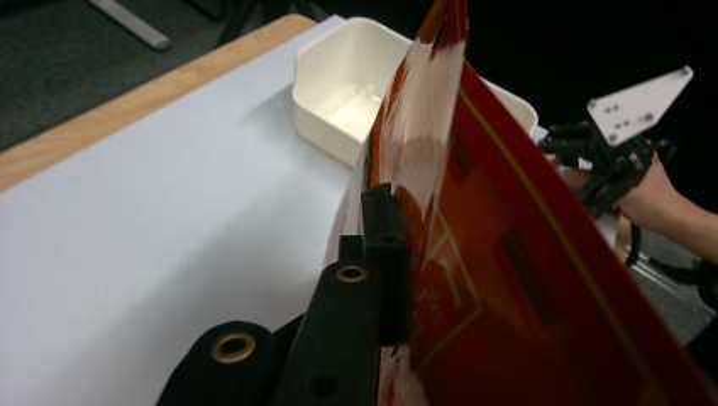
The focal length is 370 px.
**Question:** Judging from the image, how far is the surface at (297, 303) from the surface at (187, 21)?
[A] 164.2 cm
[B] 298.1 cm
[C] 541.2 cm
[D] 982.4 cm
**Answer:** A

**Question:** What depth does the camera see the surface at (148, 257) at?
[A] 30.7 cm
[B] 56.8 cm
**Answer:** A

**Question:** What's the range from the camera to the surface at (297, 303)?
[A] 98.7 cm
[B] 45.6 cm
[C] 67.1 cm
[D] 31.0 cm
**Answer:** D

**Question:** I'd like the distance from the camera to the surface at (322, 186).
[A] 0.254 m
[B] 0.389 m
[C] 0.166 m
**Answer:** B

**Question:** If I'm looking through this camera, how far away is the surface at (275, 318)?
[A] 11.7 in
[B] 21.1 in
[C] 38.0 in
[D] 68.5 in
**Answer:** A

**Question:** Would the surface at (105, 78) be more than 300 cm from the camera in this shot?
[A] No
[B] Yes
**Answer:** A

